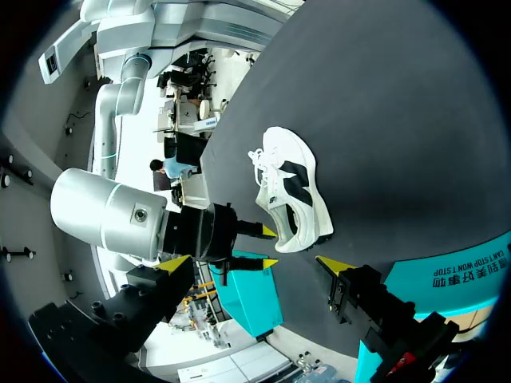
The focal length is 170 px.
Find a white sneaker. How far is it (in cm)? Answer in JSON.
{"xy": [288, 195], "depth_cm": 30.6}
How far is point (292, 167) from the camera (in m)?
0.33
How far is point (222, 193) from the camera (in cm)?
85.8
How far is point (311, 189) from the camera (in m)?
0.33
